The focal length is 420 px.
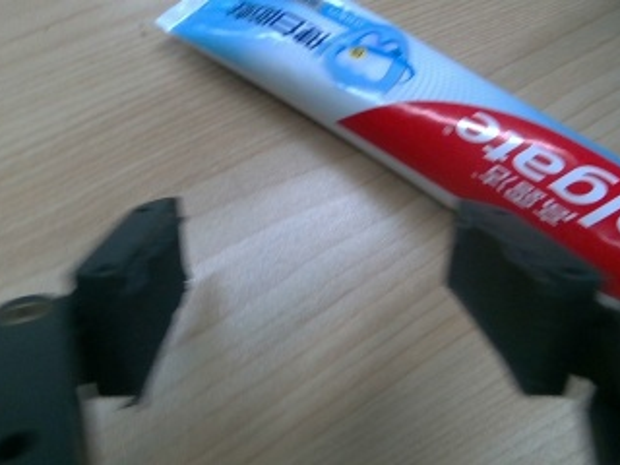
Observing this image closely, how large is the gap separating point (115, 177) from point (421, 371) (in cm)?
11.8

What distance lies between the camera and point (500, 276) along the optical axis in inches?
3.26

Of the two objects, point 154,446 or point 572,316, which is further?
point 154,446

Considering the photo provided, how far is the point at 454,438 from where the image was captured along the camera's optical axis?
12.5 centimetres

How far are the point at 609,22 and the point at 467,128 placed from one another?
0.386ft

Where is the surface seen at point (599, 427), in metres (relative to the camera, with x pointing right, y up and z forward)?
(0.045, -0.030, 0.067)

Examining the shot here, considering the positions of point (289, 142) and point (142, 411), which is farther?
point (289, 142)

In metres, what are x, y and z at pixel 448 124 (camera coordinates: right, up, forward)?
(0.040, 0.031, 0.125)

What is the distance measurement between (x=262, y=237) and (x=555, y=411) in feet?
0.343

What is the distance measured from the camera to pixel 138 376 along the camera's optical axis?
0.250ft

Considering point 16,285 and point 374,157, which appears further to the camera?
point 374,157

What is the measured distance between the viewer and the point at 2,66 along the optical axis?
0.486 ft

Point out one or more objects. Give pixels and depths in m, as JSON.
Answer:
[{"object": "toothpaste tube", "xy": [500, 146], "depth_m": 0.121}]

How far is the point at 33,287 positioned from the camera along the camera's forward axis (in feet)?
0.413

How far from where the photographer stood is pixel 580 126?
16.5cm

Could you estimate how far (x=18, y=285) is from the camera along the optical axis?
0.411ft

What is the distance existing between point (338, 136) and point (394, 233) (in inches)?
1.61

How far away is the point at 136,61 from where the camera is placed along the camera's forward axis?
155 mm
